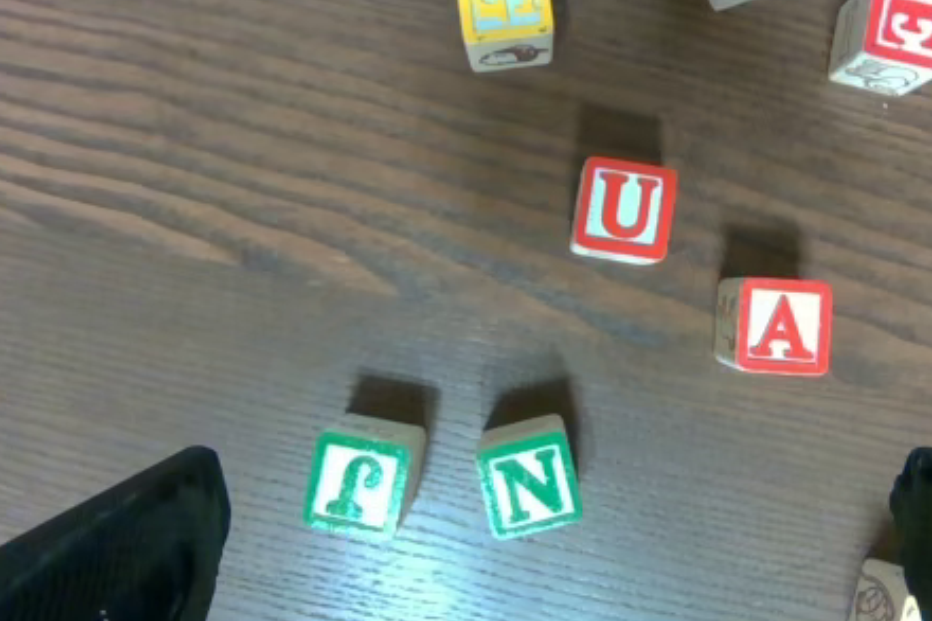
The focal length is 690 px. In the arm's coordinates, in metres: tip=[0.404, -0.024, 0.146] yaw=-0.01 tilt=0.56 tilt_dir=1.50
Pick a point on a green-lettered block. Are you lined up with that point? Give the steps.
Green-lettered block: at (528, 471)
Where the gripper would land: (531, 384)
Gap right in the image ≈ -0.001 m
Gap up in the image ≈ -0.024 m
Image right, in the arm's axes = (cos(yaw), sin(yaw)) = (cos(-0.01), sin(-0.01)) = (1.000, -0.010)
Image up, in the arm's axes = (-sin(yaw), cos(yaw)) = (0.010, 1.000)
Move = gap right × image right + gap up × image up = -0.001 × (1.000, -0.010) + (-0.024) × (0.010, 1.000) = (-0.001, -0.024) m
New position = tip + move = (0.404, -0.024) + (-0.001, -0.024) = (0.403, -0.048) m
Distance to move = √((-0.001)² + (-0.024)²) = 0.024 m
Lined up (within 0.02 m)? 0.024 ≥ 0.02, so no
